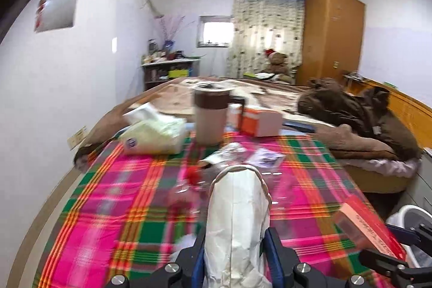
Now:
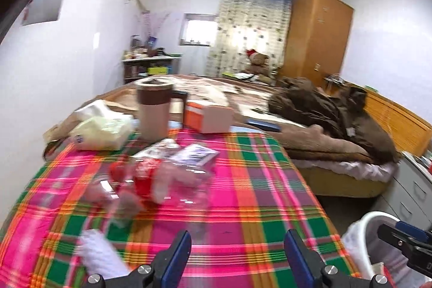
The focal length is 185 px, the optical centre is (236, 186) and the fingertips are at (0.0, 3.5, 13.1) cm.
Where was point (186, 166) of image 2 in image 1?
[265, 169]
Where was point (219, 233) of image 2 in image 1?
[300, 228]
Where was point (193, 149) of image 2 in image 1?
[261, 153]
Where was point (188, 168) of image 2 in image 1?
[267, 171]
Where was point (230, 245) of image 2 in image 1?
[311, 237]
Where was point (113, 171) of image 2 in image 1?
[191, 175]
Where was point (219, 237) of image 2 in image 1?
[301, 231]
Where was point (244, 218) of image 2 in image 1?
[317, 214]
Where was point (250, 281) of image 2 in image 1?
[333, 265]
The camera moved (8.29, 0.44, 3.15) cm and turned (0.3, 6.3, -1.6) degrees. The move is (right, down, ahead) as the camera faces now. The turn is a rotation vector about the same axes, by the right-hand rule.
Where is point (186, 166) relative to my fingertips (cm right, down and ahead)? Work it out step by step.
Same point in image 1: (265, 169)
Lens distortion: small
With the camera's turn undone = (265, 169) rotated by (-0.3, -6.3, 1.6) degrees = (245, 171)
Parallax in x = 245 - 186 = 59 px
Pixels from centre = 245 - 236 = 9 px
Depth = (focal length * move right - pixels from centre * move ahead) / parallax = (185 * 8.29 - 9 * 3.15) / 59 = (1533.65 - 28.35) / 59 = 1505.3 / 59 = 25.5 cm
Right of the camera ≈ -7.2 cm
Down from the camera ≈ -2.9 cm
Offset = (right, down, depth) - fingertips = (-7.2, -2.9, 25.5) - (0.0, 3.5, 13.1) = (-7.2, -6.4, 12.4) cm
Would the fingertips close on that exact spot? no
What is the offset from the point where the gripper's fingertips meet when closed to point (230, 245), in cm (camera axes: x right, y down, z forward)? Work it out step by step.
Same point in image 1: (311, 237)
Lens distortion: too large to triangulate
Depth ≈ 21.1 cm
Right of the camera ≈ -0.8 cm
Down from the camera ≈ 6.9 cm
Offset = (right, down, depth) - fingertips = (-0.8, 6.9, 21.1) - (0.0, 3.5, 13.1) = (-0.8, 3.4, 8.0) cm
Would the fingertips close on that exact spot? no
